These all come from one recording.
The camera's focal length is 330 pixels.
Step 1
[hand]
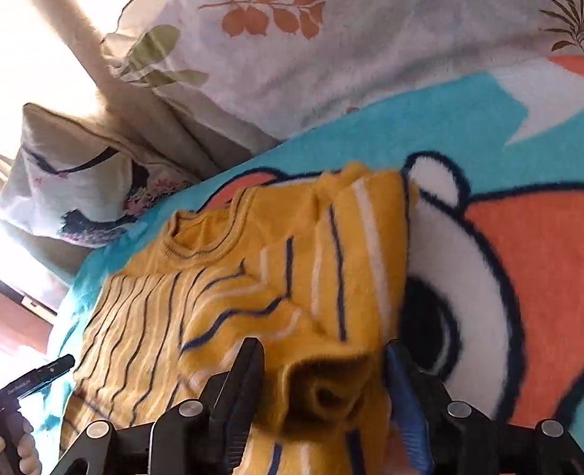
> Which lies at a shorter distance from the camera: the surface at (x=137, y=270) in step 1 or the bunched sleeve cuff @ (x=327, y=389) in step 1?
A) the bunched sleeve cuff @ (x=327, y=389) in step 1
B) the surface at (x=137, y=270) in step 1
A
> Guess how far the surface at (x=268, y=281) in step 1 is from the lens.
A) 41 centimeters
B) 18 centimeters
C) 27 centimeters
B
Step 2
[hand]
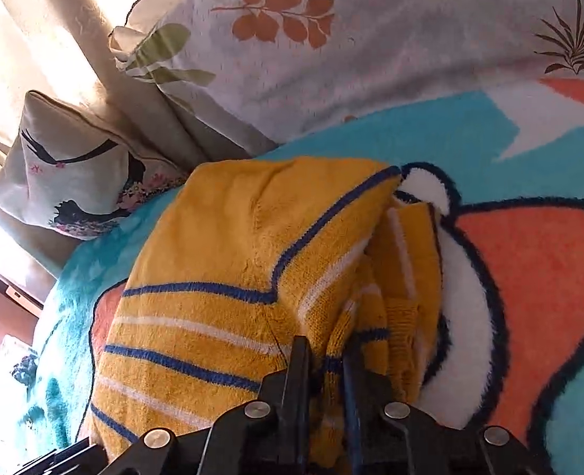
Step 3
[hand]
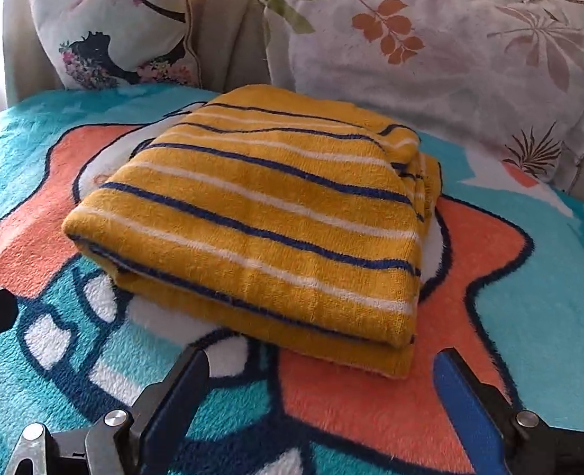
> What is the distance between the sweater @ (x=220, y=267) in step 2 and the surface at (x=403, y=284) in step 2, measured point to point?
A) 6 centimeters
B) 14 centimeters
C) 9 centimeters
C
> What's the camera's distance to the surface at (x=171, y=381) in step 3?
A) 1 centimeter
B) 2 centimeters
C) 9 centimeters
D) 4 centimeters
C
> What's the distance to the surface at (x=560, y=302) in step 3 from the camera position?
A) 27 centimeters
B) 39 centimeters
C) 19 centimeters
C
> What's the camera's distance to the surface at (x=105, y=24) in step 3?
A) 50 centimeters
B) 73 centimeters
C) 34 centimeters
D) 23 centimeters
C
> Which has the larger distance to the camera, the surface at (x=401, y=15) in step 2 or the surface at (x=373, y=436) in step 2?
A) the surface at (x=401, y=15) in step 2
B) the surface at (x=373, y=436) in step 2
A
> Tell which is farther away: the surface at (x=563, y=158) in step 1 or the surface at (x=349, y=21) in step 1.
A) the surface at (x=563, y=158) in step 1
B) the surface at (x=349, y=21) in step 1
B
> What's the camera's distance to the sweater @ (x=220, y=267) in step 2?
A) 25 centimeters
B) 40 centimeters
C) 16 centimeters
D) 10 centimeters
C
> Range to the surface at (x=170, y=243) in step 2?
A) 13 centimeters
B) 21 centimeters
B
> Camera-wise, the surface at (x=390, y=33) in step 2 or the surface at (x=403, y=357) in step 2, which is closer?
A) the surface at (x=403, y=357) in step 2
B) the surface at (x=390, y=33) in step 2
A
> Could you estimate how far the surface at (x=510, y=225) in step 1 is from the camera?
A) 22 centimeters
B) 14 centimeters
B
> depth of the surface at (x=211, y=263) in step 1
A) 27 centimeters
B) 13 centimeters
A
